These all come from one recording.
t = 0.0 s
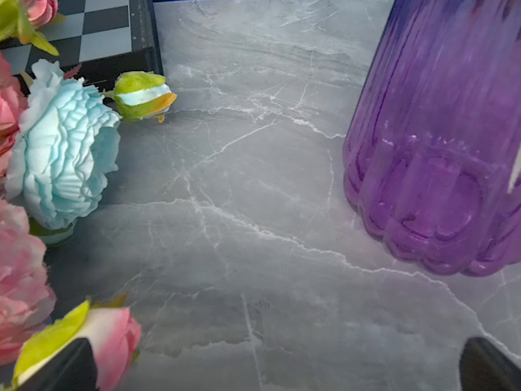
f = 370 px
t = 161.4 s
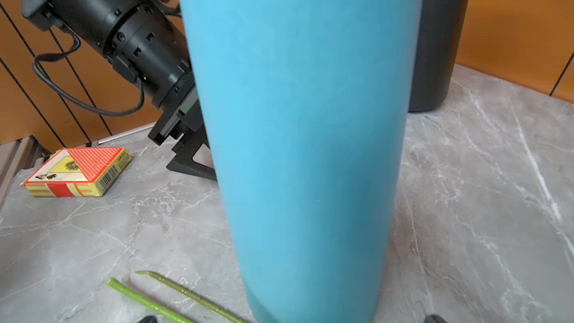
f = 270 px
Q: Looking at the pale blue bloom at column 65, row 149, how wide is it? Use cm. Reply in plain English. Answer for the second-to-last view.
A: I'd say 4.8 cm.
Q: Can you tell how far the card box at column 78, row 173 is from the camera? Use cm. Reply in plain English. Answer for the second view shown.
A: The depth is 31.6 cm.
